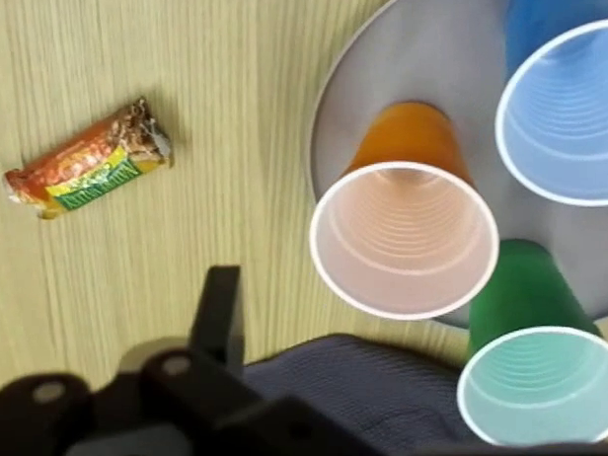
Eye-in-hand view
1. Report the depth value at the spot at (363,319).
537 millimetres.
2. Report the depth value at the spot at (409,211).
435 millimetres.
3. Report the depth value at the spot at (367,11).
420 millimetres.
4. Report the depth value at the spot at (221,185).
494 millimetres.
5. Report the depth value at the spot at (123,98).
471 millimetres.
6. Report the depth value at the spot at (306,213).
497 millimetres.
